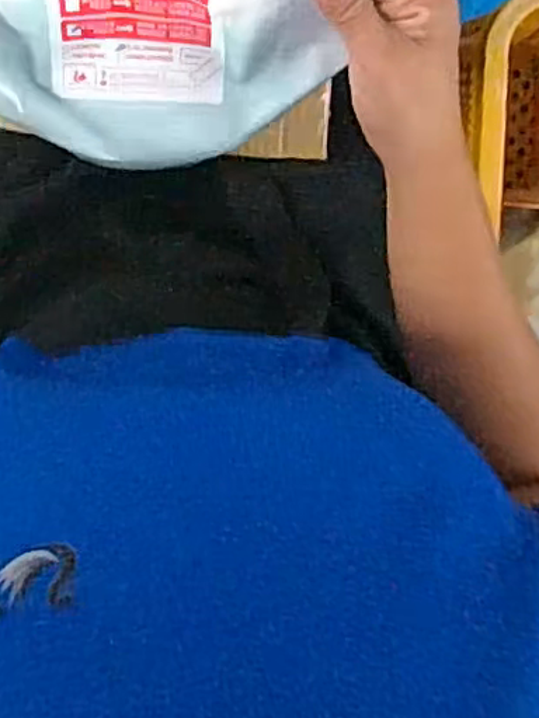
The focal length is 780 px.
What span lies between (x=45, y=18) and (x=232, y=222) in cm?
18.6

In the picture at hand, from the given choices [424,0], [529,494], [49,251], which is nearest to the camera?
[424,0]

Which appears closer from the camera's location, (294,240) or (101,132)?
(101,132)

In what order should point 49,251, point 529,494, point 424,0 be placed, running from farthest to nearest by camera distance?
1. point 49,251
2. point 529,494
3. point 424,0

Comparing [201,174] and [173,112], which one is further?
[201,174]

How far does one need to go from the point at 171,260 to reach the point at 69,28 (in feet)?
0.547

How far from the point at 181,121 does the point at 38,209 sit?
0.130 meters

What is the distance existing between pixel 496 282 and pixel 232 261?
179mm

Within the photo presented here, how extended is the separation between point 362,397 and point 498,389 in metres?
0.099

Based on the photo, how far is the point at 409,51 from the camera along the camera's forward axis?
1.098 feet

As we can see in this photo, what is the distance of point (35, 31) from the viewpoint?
38.4 cm

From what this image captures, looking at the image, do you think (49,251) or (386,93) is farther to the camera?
(49,251)

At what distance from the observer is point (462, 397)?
426mm

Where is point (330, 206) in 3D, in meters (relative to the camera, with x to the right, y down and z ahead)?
(0.041, -0.102, 0.517)

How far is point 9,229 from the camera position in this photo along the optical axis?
50.6cm

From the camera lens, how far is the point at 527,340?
41.0 centimetres

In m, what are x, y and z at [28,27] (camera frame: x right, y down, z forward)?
(-0.126, -0.172, 0.382)

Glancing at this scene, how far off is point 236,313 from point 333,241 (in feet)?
0.260

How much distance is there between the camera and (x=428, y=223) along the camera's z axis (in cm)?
39.3

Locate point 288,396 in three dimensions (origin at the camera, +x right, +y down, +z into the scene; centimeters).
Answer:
(0.8, 1.5, 35.7)

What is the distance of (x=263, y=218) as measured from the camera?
519mm

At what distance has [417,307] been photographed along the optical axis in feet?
1.381

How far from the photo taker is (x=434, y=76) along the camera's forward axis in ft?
1.126
